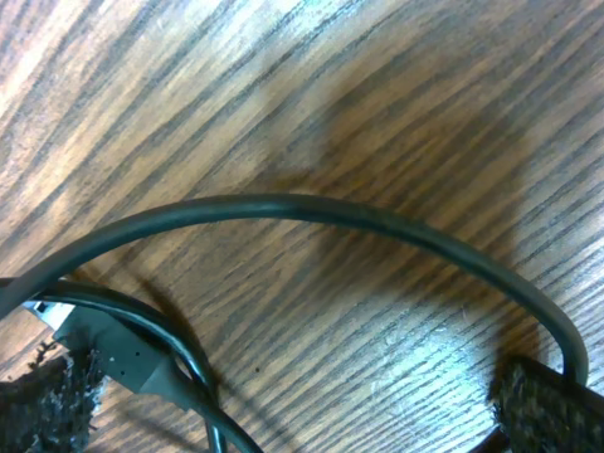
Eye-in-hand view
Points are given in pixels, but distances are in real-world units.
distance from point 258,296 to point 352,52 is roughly 6 cm
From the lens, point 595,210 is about 8 cm away.
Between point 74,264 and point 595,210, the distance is 11 cm.
